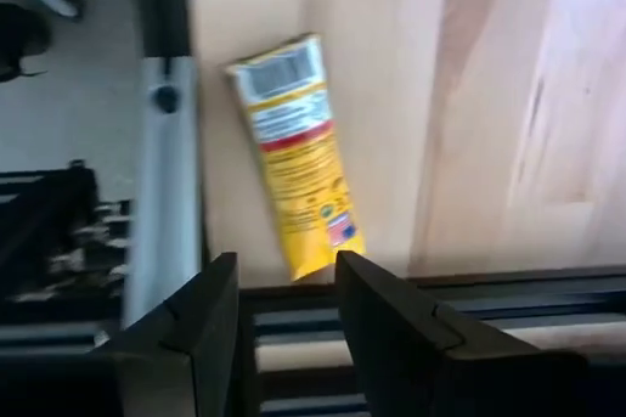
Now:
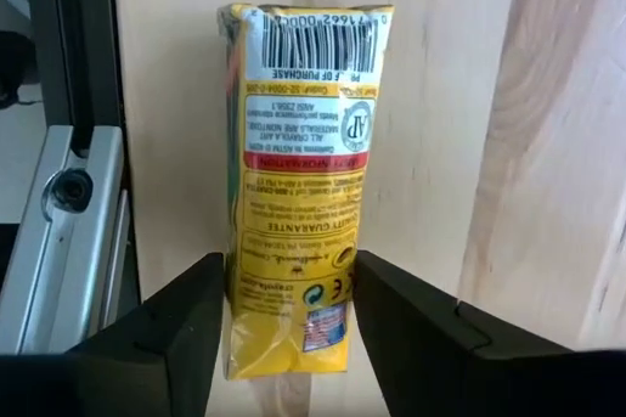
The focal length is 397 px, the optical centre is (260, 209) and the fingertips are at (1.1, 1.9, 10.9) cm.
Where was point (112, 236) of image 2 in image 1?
[197, 130]
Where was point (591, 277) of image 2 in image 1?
[513, 155]
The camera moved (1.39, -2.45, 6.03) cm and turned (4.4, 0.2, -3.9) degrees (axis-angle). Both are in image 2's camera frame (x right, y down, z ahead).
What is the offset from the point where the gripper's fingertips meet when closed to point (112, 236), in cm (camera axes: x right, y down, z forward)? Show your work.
Same point in image 1: (197, 130)
Lens distortion: small
Corrected for the turn = (197, 130) rotated by (-4.4, -0.2, 3.9) degrees = (201, 157)
Parallax in x = 201 − 112 = 89 px
Pixels from centre = 201 − 260 = -59 px
Depth = (focal length × move right − pixels from centre × move ahead) ÷ parallax = (397 × 1.39 − (-59) × 6.03) ÷ 89 = (551.83 − (-355.77)) ÷ 89 = 907.6 ÷ 89 = 10.2 cm
Right of the camera = (x − centre x) × depth ÷ focal length = (112 − 260) × 10.2 ÷ 397 = -3.8 cm
Down from the camera = (y − centre y) × depth ÷ focal length = (236 − 209) × 10.2 ÷ 397 = 0.7 cm
From the fingertips = (right, down, depth) − fingertips = (-3.8, 0.7, 10.2) − (1.1, 1.9, 10.9) = (-4.9, -1.2, -0.7) cm
Would the fingertips close on that exact spot? maybe
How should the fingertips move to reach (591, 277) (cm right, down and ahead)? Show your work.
Same point in image 1: (513, 155)
Lens distortion: small
Corrected for the turn = (513, 155) rotated by (-4.4, -0.2, 3.9) degrees = (512, 203)
Parallax in x = 512 − 591 = -79 px
Pixels from centre = 512 − 260 = 252 px
Depth = (focal length × move right − pixels from centre × move ahead) ÷ parallax = (397 × 1.39 − 252 × 6.03) ÷ (-79) = (551.83 − 1519.56) ÷ (-79) = -967.73 ÷ (-79) = 12.2 cm
Right of the camera = (x − centre x) × depth ÷ focal length = (591 − 260) × 12.2 ÷ 397 = 10.2 cm
Down from the camera = (y − centre y) × depth ÷ focal length = (277 − 209) × 12.2 ÷ 397 = 2.1 cm
From the fingertips = (right, down, depth) − fingertips = (10.2, 2.1, 12.2) − (1.1, 1.9, 10.9) = (9.1, 0.2, 1.3) cm
Would the fingertips close on that exact spot? no
